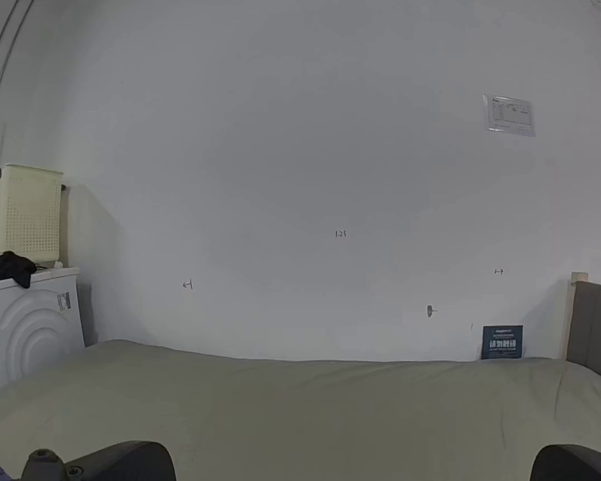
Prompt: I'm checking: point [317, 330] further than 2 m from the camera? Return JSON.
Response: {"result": false}

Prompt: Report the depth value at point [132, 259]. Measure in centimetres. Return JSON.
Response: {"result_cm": 135}

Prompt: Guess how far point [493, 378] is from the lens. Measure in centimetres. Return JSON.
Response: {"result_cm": 79}

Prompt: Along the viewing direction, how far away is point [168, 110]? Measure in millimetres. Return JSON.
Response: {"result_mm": 1327}

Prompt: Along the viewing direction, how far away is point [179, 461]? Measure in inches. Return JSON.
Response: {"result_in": 20}

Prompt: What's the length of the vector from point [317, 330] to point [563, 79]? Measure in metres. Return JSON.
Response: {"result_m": 1.53}

